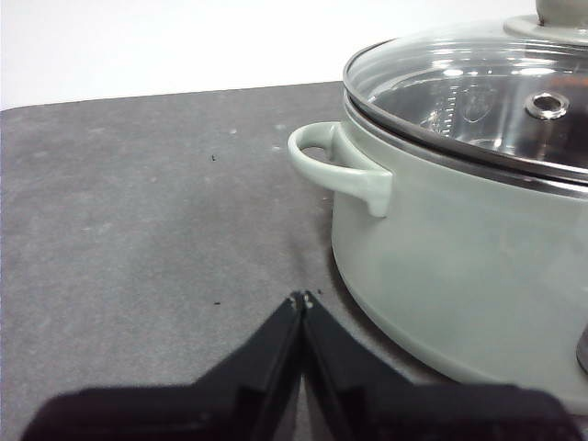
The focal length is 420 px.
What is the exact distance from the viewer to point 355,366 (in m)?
0.085

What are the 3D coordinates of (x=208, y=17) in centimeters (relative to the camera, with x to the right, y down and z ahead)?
(-14.8, -32.4, 66.9)

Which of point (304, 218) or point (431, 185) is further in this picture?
point (304, 218)

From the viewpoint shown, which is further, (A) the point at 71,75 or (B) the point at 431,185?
(A) the point at 71,75

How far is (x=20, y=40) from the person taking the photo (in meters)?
0.632

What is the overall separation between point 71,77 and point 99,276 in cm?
49.1

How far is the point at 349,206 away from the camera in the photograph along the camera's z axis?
0.796 ft

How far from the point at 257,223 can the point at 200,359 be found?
0.489 ft

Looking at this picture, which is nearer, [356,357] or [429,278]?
[356,357]

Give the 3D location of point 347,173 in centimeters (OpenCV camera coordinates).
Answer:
(2.2, -2.3, 19.8)

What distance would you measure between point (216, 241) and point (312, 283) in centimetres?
10.0

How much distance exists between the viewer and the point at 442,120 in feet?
1.041

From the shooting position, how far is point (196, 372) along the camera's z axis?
10.02 inches

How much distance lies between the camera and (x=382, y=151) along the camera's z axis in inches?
7.80

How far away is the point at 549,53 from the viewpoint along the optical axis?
0.302 metres

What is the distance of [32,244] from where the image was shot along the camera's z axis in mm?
364

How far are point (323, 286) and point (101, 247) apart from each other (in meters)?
0.196
